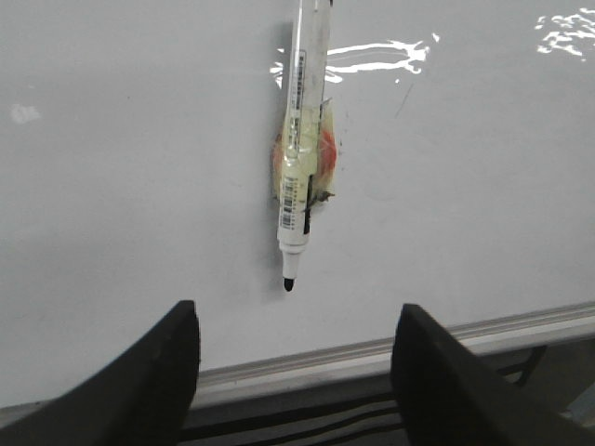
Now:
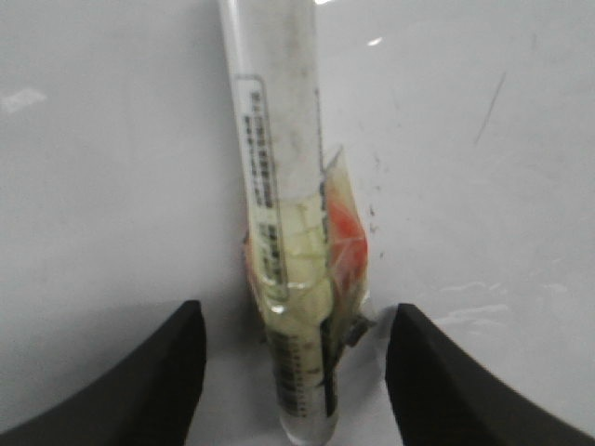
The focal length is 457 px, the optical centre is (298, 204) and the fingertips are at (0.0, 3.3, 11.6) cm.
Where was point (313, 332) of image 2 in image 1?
[305, 178]
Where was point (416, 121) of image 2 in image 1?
[368, 98]
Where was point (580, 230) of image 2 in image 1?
[447, 174]
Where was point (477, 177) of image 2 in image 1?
[395, 134]
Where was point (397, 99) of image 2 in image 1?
[360, 84]
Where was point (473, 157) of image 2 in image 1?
[394, 124]
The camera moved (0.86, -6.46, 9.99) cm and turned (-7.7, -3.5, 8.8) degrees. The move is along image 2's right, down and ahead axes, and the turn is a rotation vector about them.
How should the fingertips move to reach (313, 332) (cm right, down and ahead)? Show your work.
Same point in image 1: (305, 178)
Lens distortion: small
With the camera's turn undone = (305, 178) rotated by (7.7, 3.5, -8.8) degrees = (324, 113)
Shift in y = 113 - 332 = -219 px
Pixels from centre = 113 - 204 = -91 px
Depth = (focal length × move down - pixels from centre × move ahead) / shift = (457 × (-6.46) - (-91) × 9.99) / (-219) = (-2952.22 - (-909.09)) / (-219) = -2043.13 / (-219) = 9.3 cm
Right of the camera = (x - centre x) × depth / focal length = (313 - 298) × 9.3 / 457 = 0.3 cm
Down from the camera = (y - centre y) × depth / focal length = (332 - 204) × 9.3 / 457 = 2.6 cm
Offset = (right, down, depth) - fingertips = (0.3, 2.6, 9.3) - (0.0, 3.3, 11.6) = (0.3, -0.7, -2.3) cm
Is that point where the fingertips would close? maybe
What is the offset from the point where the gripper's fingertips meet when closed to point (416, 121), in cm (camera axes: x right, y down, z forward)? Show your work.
Same point in image 1: (368, 98)
Lens distortion: small
With the camera's turn undone = (368, 98) rotated by (7.7, 3.5, -8.8) degrees = (378, 17)
Shift in y = 17 - 121 = -104 px
Pixels from centre = 17 - 204 = -187 px
Depth = (focal length × move down - pixels from centre × move ahead) / shift = (457 × (-6.46) - (-187) × 9.99) / (-104) = (-2952.22 - (-1868.13)) / (-104) = -1084.09 / (-104) = 10.4 cm
Right of the camera = (x - centre x) × depth / focal length = (416 - 298) × 10.4 / 457 = 2.7 cm
Down from the camera = (y - centre y) × depth / focal length = (121 - 204) × 10.4 / 457 = -1.9 cm
Offset = (right, down, depth) - fingertips = (2.7, -1.9, 10.4) - (0.0, 3.3, 11.6) = (2.7, -5.2, -1.2) cm
Is that point where the fingertips would close? no
